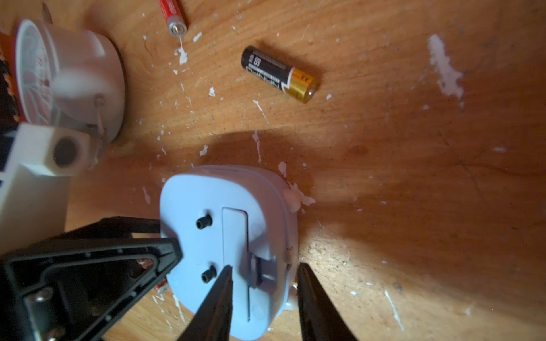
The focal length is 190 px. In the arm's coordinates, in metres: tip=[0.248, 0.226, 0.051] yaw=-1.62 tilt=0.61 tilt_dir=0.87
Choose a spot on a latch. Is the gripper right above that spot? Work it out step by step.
Latch: at (260, 270)
Going straight down, the gripper lands at: (270, 273)
Offset right in the image ≈ -0.005 m
Offset up in the image ≈ 0.000 m
Image right, in the arm's axes = (cos(yaw), sin(yaw)) = (cos(-1.62), sin(-1.62)) = (-0.049, -0.999)
Image up, in the arm's axes = (-sin(yaw), cos(yaw)) = (0.999, -0.049)
Move = offset right · image right + offset up · image up = -0.005 · (-0.049, -0.999) + 0.000 · (0.999, -0.049) = (0.000, 0.005) m
Goal = tip + move = (0.248, 0.226) + (0.000, 0.005) = (0.248, 0.231) m
Length of the move = √(0.000² + 0.005²) = 0.005 m
Lined up (within 0.02 m)? 0.005 < 0.02, so yes
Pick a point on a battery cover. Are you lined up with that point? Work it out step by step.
Battery cover: at (234, 233)
Going straight down, the gripper lands at: (270, 273)
Offset right in the image ≈ -0.020 m
Offset up in the image ≈ 0.016 m
Image right, in the arm's axes = (cos(yaw), sin(yaw)) = (cos(-1.62), sin(-1.62)) = (-0.049, -0.999)
Image up, in the arm's axes = (-sin(yaw), cos(yaw)) = (0.999, -0.049)
Move = offset right · image right + offset up · image up = -0.020 · (-0.049, -0.999) + 0.016 · (0.999, -0.049) = (0.017, 0.019) m
Goal = tip + move = (0.248, 0.226) + (0.017, 0.019) = (0.265, 0.245) m
Length of the move = √(0.017² + 0.019²) = 0.025 m
Lined up (within 0.02 m)? 0.025 ≥ 0.02, so no
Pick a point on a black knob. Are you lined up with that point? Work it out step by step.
Black knob: at (208, 277)
Going straight down, the gripper lands at: (270, 273)
Offset right in the image ≈ -0.034 m
Offset up in the image ≈ -0.009 m
Image right, in the arm's axes = (cos(yaw), sin(yaw)) = (cos(-1.62), sin(-1.62)) = (-0.049, -0.999)
Image up, in the arm's axes = (-sin(yaw), cos(yaw)) = (0.999, -0.049)
Move = offset right · image right + offset up · image up = -0.034 · (-0.049, -0.999) + (-0.009) · (0.999, -0.049) = (-0.007, 0.034) m
Goal = tip + move = (0.248, 0.226) + (-0.007, 0.034) = (0.241, 0.260) m
Length of the move = √((-0.007)² + 0.034²) = 0.035 m
Lined up (within 0.02 m)? 0.035 ≥ 0.02, so no
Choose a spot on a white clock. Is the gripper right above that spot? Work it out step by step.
White clock: at (83, 79)
Going straight down, the gripper lands at: (270, 273)
Offset right in the image ≈ -0.177 m
Offset up in the image ≈ 0.110 m
Image right, in the arm's axes = (cos(yaw), sin(yaw)) = (cos(-1.62), sin(-1.62)) = (-0.049, -0.999)
Image up, in the arm's axes = (-sin(yaw), cos(yaw)) = (0.999, -0.049)
Move = offset right · image right + offset up · image up = -0.177 · (-0.049, -0.999) + 0.110 · (0.999, -0.049) = (0.119, 0.171) m
Goal = tip + move = (0.248, 0.226) + (0.119, 0.171) = (0.367, 0.397) m
Length of the move = √(0.119² + 0.171²) = 0.208 m
Lined up (within 0.02 m)? 0.208 ≥ 0.02, so no
